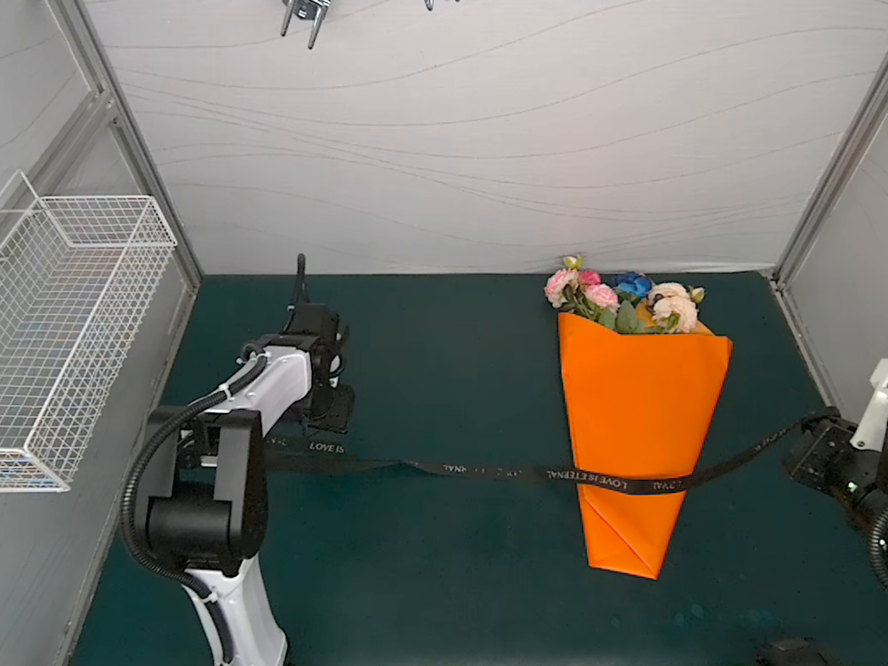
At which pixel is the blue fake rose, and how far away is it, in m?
(639, 285), 1.170 m
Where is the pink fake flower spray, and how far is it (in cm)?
(560, 287), 116.9 cm
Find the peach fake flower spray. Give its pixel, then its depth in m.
(672, 308), 1.122 m
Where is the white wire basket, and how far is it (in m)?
(5, 375), 0.696 m
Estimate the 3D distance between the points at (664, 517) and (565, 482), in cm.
14.9
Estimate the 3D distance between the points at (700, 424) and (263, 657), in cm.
71.4
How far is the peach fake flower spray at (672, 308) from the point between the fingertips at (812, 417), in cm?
47.7
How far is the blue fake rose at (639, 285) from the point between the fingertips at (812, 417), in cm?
53.8
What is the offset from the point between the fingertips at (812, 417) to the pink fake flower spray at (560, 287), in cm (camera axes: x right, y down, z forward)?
-19.6, -17.7, 50.4
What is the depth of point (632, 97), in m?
0.98
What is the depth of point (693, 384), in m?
1.05
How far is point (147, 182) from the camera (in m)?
1.06
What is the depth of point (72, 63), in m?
0.90
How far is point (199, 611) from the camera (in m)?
0.57
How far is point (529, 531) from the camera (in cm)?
91.0
